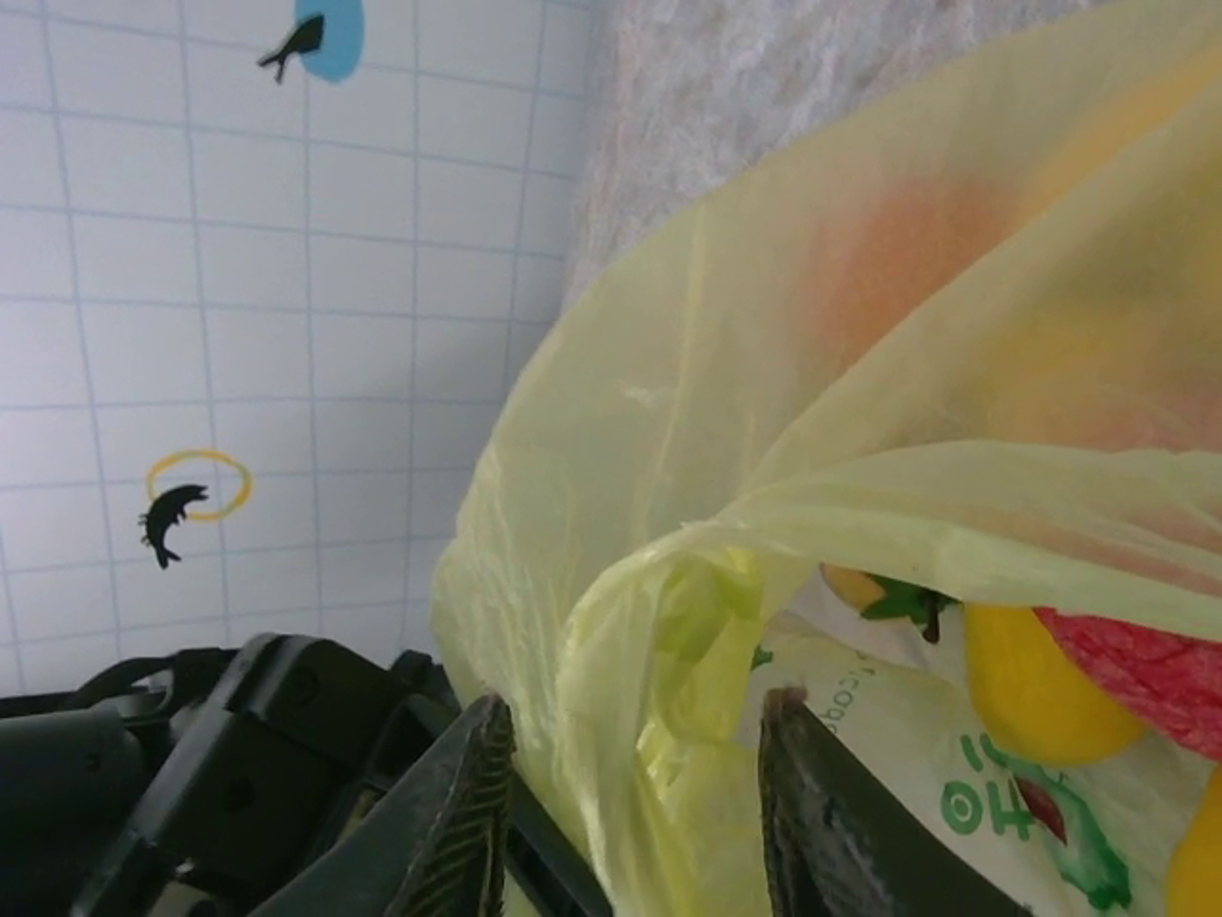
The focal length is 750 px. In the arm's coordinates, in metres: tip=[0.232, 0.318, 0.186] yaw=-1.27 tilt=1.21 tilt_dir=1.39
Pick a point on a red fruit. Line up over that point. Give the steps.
Red fruit: at (1165, 677)
Where the gripper would land: (1124, 653)
Error right in the image ≈ 0.006 m
Error up in the image ≈ -0.003 m
Image right, in the arm's axes = (cos(yaw), sin(yaw)) = (cos(-1.27), sin(-1.27)) = (0.296, -0.955)
Image up, in the arm's axes = (-sin(yaw), cos(yaw)) = (0.955, 0.296)
Move = error right · image right + error up · image up = 0.006 · (0.296, -0.955) + (-0.003) · (0.955, 0.296) = (-0.001, -0.007) m
Goal = tip + move = (0.232, 0.318) + (-0.001, -0.007) = (0.231, 0.311) m
Distance to move = √((-0.001)² + (-0.007)²) = 0.007 m
Lined up before moving (within 0.02 m)? 0.007 < 0.02, so yes
